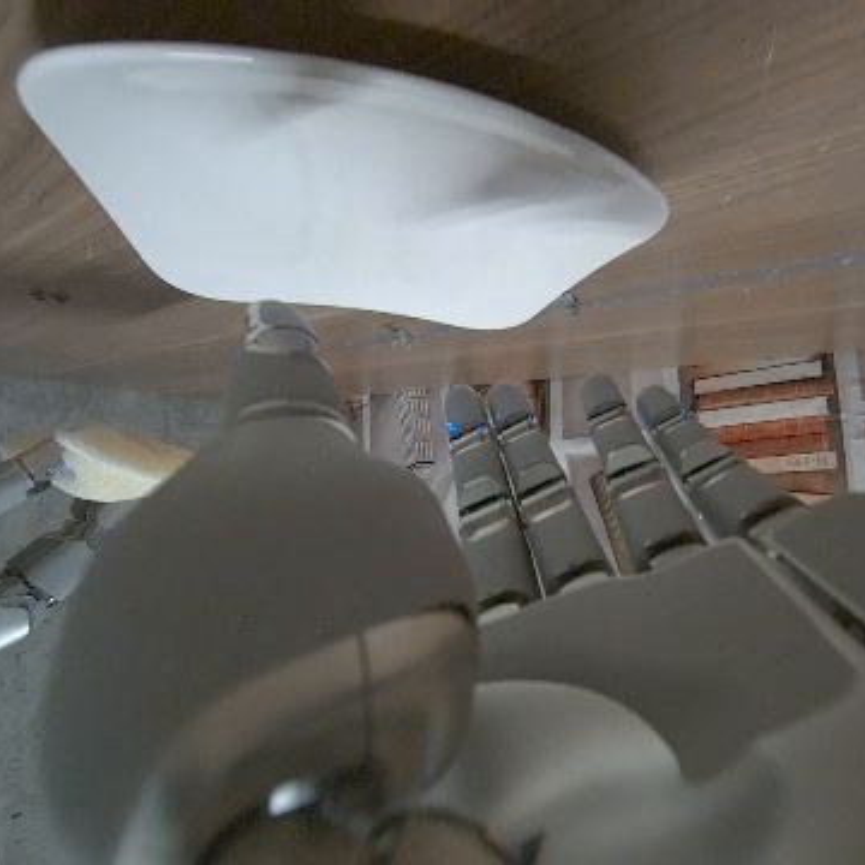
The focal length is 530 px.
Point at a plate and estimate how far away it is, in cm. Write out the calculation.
Position in the image: (335, 179)
Endpoints: (60, 154), (664, 223)
Apparent size = √((664 − 60)² + (223 − 154)²) = 608 px
Actual size ≈ 20.8 cm
Depth = focal length × actual size / apparent size = 530 × 20.8 / 608 = 18.1 cm
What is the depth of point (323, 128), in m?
0.162
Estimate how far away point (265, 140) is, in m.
0.168
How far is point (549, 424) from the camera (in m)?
0.693
